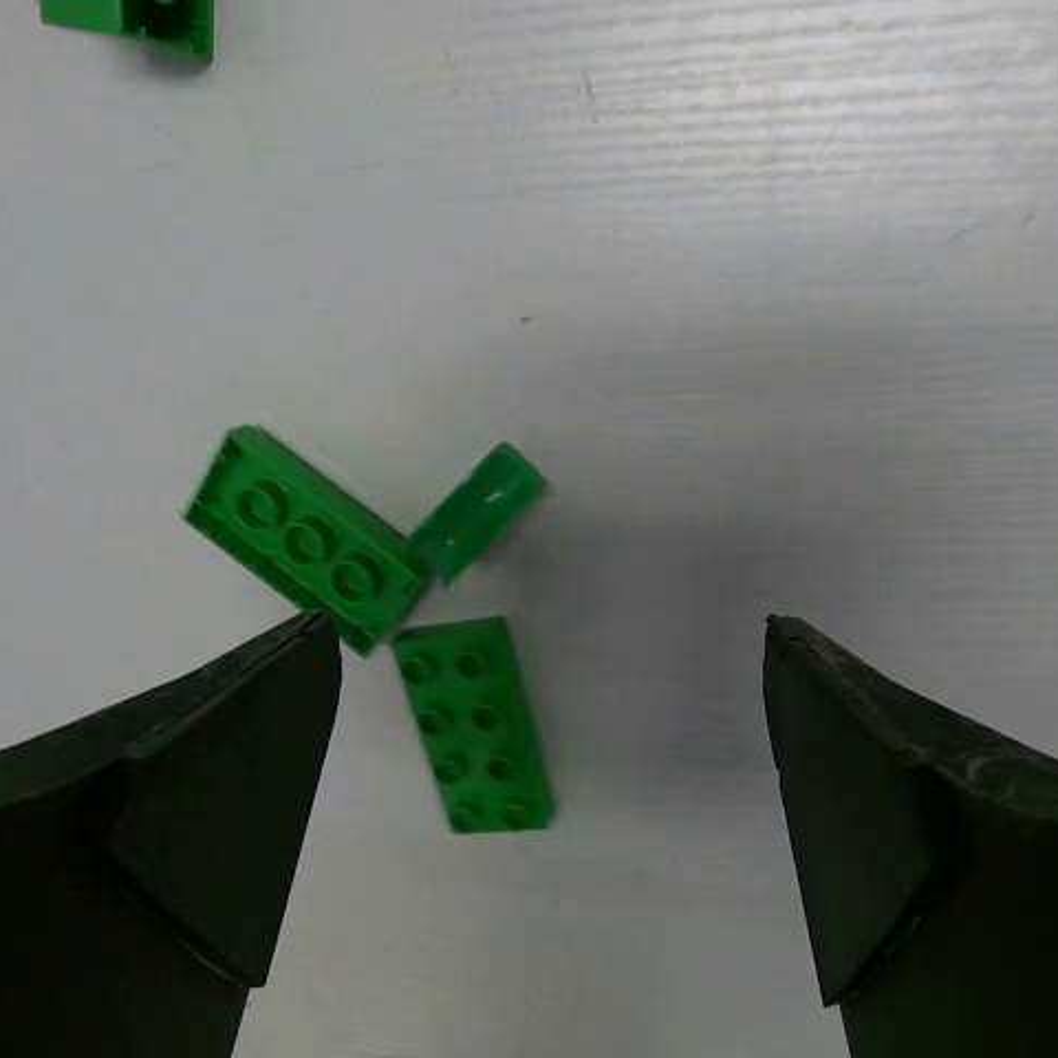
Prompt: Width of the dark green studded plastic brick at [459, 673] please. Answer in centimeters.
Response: 3.2

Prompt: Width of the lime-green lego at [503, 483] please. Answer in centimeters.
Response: 1.6

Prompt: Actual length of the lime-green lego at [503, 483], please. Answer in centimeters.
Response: 3.6

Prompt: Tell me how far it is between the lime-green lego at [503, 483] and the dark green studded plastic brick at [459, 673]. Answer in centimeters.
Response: 5.6

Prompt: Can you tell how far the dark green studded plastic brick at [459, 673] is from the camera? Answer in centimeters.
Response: 23.4

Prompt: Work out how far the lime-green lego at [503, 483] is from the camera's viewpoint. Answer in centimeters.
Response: 21.3

